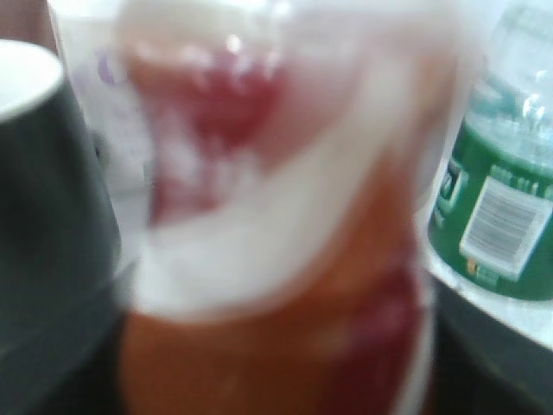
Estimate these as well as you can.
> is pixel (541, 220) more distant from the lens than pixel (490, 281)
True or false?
False.
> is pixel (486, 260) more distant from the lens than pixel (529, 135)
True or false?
True.
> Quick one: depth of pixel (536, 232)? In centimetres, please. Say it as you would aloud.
Thirteen centimetres.
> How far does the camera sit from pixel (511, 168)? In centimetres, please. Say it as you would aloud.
Thirteen centimetres.
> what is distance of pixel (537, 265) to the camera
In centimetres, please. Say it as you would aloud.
Fourteen centimetres.
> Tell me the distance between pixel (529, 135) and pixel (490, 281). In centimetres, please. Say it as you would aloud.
Five centimetres.
